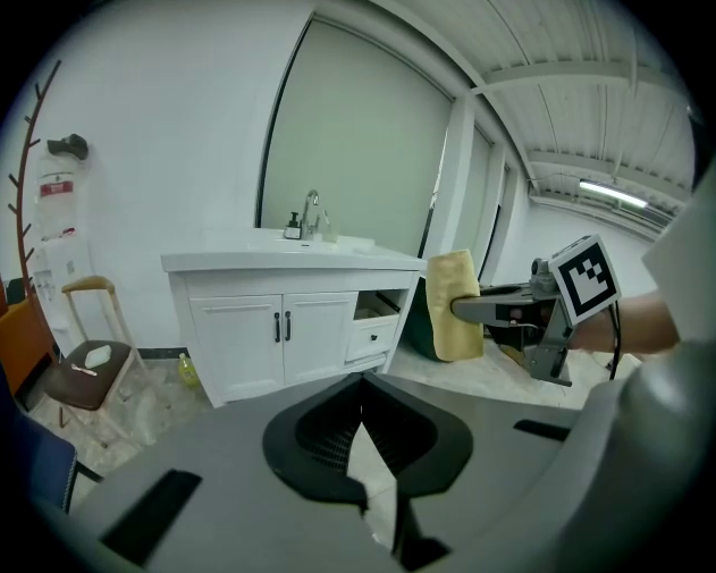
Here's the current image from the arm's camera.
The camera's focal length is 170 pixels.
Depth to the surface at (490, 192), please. The depth is 200.8 cm.
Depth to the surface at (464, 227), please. The depth is 205.7 cm.
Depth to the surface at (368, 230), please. The depth is 134.0 cm.
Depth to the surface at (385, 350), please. The depth is 96.3 cm.
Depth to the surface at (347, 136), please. The depth is 97.2 cm.
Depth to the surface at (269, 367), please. The depth is 61.4 cm.
